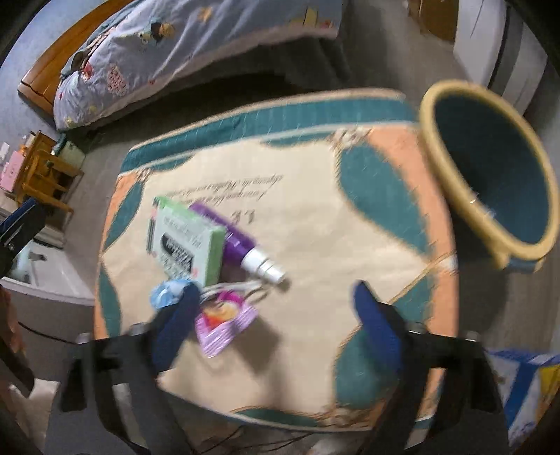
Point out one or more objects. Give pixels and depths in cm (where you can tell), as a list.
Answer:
- wooden stool (42, 172)
- purple spray bottle (242, 246): 19.5 cm
- pink wrapper (224, 323): 16.0 cm
- blue face mask (168, 292)
- yellow-rimmed teal bin (490, 168)

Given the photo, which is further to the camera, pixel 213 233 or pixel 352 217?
pixel 352 217

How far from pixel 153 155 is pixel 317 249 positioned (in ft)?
1.003

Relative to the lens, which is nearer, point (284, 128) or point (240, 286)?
point (240, 286)

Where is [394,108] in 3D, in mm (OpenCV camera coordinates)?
(149, -153, 212)

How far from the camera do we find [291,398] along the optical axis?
155 millimetres

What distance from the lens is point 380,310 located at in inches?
3.22

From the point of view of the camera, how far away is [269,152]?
0.244 meters

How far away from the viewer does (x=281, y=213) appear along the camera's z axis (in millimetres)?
217

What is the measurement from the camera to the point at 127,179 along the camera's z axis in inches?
12.63

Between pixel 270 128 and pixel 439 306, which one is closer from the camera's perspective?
pixel 439 306

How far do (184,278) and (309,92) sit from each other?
1.730ft

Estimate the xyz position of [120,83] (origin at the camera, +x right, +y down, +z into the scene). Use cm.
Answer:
(-57.5, -53.8, 49.2)

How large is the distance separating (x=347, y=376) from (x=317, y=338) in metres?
0.047

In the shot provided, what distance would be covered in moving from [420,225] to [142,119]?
1179 millimetres

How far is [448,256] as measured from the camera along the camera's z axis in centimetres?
15.2

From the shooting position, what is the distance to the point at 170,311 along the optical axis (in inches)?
3.24

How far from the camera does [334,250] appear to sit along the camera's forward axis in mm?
191
